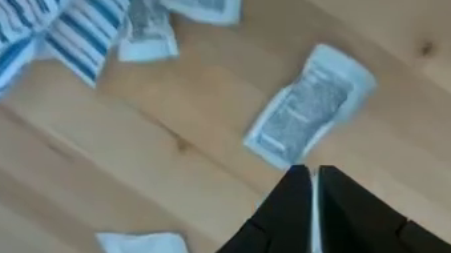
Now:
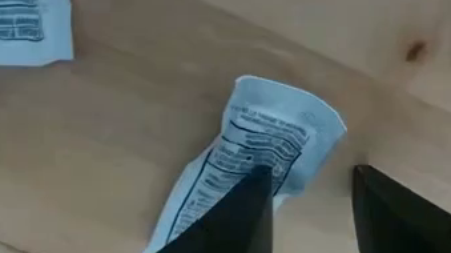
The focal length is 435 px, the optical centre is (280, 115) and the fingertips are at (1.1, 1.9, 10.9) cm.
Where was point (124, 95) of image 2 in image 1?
[256, 46]
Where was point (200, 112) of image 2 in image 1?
[292, 62]
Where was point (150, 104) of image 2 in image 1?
[267, 53]
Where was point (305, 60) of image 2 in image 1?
[360, 42]
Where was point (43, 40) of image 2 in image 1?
[224, 11]
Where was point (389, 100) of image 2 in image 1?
[406, 74]
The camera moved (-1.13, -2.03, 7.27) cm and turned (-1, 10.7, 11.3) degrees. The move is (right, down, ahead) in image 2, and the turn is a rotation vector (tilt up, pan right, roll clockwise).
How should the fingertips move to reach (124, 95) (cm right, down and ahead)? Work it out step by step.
In image 1: (256, 46)
Lens distortion: small
Without the rotation = (256, 46) rotated by (1, -10.7, -11.3) degrees = (159, 50)
Parallax in y = 50 − 95 = -45 px
Pixels from centre = 50 − 115 = -65 px
Depth = (focal length × move down − pixels from centre × move ahead) ÷ parallax = (435 × (-2.03) − (-65) × 7.27) ÷ (-45) = (-883.05 − (-472.55)) ÷ (-45) = -410.5 ÷ (-45) = 9.1 cm
Right of the camera = (x − centre x) × depth ÷ focal length = (124 − 280) × 9.1 ÷ 435 = -3.3 cm
Down from the camera = (y − centre y) × depth ÷ focal length = (95 − 115) × 9.1 ÷ 435 = -0.4 cm
Offset = (right, down, depth) − fingertips = (-3.3, -0.4, 9.1) − (1.1, 1.9, 10.9) = (-4.4, -2.3, -1.8) cm
If I closed now, would that point be between the fingertips? no
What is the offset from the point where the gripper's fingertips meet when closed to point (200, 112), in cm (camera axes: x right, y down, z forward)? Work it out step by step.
In image 1: (292, 62)
Lens distortion: small
Without the rotation = (292, 62) rotated by (1, -10.7, -11.3) degrees = (199, 60)
Parallax in y = 60 − 112 = -52 px
Pixels from centre = 60 − 115 = -55 px
Depth = (focal length × move down − pixels from centre × move ahead) ÷ parallax = (435 × (-2.03) − (-55) × 7.27) ÷ (-52) = (-883.05 − (-399.85)) ÷ (-52) = -483.2 ÷ (-52) = 9.3 cm
Right of the camera = (x − centre x) × depth ÷ focal length = (200 − 280) × 9.3 ÷ 435 = -1.7 cm
Down from the camera = (y − centre y) × depth ÷ focal length = (112 − 115) × 9.3 ÷ 435 = -0.1 cm
Offset = (right, down, depth) − fingertips = (-1.7, -0.1, 9.3) − (1.1, 1.9, 10.9) = (-2.8, -2.0, -1.6) cm
If I closed now, would that point be between the fingertips? no
